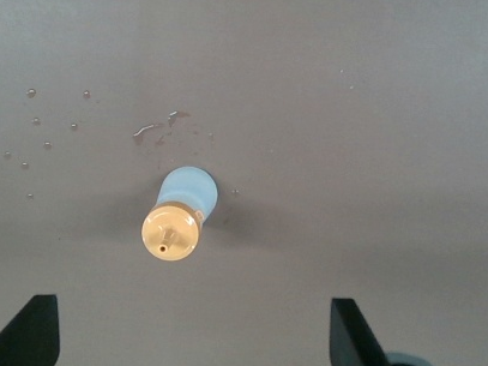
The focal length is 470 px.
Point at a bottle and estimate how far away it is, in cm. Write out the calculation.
Pixel: (186, 199)
Edges: (157, 202), (201, 224)
Size in pixels = √((201 - 157)² + (224 - 202)²) = 49 px
True size ≈ 4.7 cm
Depth = focal length × true size / size in pixels = 470 × 4.7 / 49 = 45.1 cm
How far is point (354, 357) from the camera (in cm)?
11.9
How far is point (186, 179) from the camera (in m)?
0.539
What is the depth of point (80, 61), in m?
0.570
